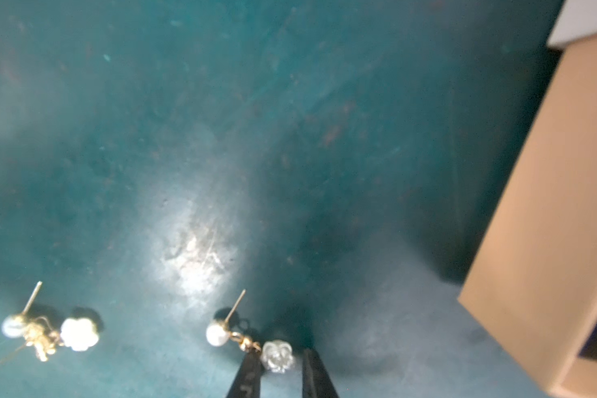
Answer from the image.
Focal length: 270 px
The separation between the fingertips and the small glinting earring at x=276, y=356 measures 0.6 cm.
